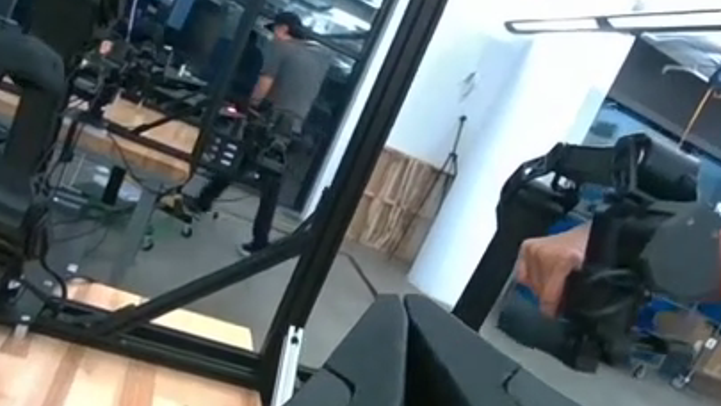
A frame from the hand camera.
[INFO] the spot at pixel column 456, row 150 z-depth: 464 cm
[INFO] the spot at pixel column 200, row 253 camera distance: 372 cm
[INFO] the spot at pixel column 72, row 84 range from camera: 64 cm
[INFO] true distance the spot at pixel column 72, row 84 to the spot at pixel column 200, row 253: 319 cm
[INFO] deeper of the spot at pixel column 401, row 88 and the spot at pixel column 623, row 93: The spot at pixel column 623, row 93
